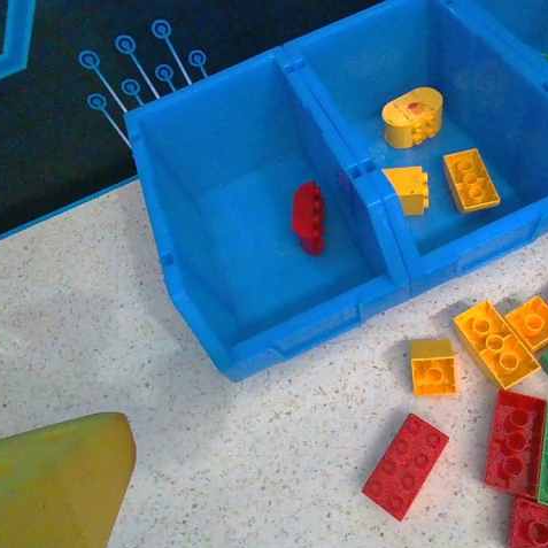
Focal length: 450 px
Query: If x-coordinates increased from the right edge toward the left edge, would the red lego near (393, 485) have a lower x-coordinate than the yellow lego near (501, 355)?
Result: No.
Query: To bring the yellow lego near (501, 355) into the middle of the view after focusing on the red lego near (393, 485), should I tell the operator to pan right or left?
Result: Right.
Query: Does the right half of the photo contain more or less of the yellow brick near (432, 355) than the left half?
Result: More.
